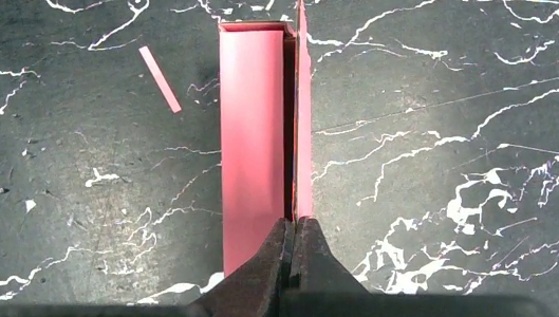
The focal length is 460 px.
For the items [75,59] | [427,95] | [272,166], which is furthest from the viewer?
[427,95]

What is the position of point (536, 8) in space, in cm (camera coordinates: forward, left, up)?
(25.9, -15.1, 8.8)

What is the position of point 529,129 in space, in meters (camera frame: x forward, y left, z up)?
(0.262, -0.150, 0.018)

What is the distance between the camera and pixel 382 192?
9.95 inches

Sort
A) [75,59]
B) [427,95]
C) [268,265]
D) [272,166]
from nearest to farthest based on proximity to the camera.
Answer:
[268,265] < [272,166] < [75,59] < [427,95]

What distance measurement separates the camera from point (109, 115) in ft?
0.768

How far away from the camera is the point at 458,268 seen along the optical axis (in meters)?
0.260

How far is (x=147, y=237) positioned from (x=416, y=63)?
17.2 cm

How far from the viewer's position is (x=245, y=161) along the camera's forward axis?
0.164 m

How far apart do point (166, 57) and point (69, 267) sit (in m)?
0.115

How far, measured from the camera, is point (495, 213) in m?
0.262

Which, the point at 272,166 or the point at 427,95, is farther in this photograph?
the point at 427,95

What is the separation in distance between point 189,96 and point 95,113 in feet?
0.150

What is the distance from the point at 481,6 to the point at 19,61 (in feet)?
0.797

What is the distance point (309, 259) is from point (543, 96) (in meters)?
0.229

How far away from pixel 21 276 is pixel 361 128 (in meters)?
0.187

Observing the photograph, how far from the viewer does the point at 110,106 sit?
9.21 inches

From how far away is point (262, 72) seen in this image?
16.1 centimetres

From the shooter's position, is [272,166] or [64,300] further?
[64,300]

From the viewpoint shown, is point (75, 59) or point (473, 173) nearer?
point (75, 59)

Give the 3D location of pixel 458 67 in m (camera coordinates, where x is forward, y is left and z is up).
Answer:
(0.255, -0.102, 0.052)

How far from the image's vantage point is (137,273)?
23.9 centimetres

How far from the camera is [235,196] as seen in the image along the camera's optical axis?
165mm
